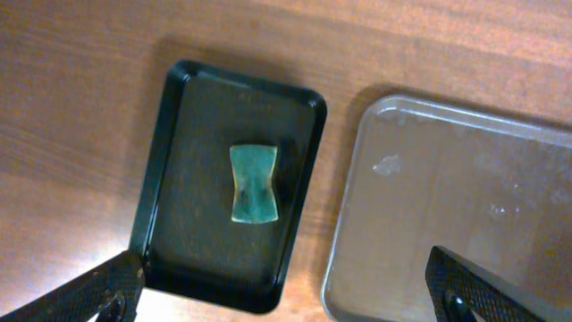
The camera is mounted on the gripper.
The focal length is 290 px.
the sponge seen at (253, 182) left or right of hand: Left.
the sponge seen at (253, 182) ahead of fingertips along the tool axis: 8.9 inches.
L/R of the black tray seen at (179, 223) w.r.t. gripper: Left.
TCP lateral offset to the brown tray seen at (447, 215): Right: 8.2 inches.
